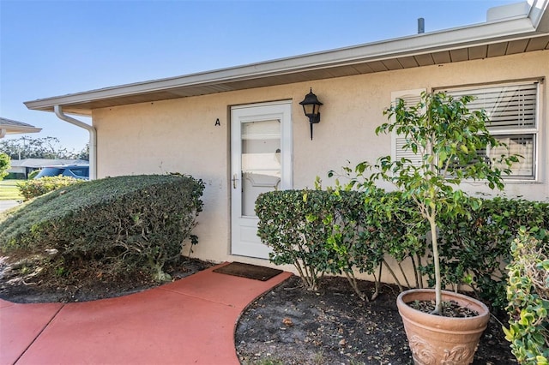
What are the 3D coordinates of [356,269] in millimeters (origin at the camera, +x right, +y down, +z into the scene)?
(1039, 1105, 4082)

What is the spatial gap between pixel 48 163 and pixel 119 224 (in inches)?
1482

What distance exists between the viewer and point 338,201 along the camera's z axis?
329cm

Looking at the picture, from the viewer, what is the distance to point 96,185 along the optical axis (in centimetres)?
435

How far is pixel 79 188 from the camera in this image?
4.43 metres

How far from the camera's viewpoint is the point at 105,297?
3.62 m

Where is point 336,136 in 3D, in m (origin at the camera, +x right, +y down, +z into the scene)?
(0.79, -0.58, 4.07)

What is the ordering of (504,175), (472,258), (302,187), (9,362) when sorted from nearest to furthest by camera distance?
(9,362)
(472,258)
(504,175)
(302,187)

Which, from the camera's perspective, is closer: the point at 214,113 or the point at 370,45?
the point at 370,45

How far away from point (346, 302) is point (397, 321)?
1.94 feet

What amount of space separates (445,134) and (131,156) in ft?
17.2

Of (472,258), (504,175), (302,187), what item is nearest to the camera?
(472,258)

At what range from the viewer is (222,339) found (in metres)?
2.66

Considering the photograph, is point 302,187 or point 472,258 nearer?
point 472,258

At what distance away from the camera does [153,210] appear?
3863 mm

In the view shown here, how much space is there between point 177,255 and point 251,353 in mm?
2299

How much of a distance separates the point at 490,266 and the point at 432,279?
487mm

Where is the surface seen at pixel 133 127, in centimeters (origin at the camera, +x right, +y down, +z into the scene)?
(-254, -99, 579)

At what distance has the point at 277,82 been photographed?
4305 millimetres

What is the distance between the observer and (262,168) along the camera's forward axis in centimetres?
475

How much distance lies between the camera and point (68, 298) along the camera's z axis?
359cm

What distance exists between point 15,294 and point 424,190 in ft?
14.8

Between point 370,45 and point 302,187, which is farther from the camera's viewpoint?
point 302,187
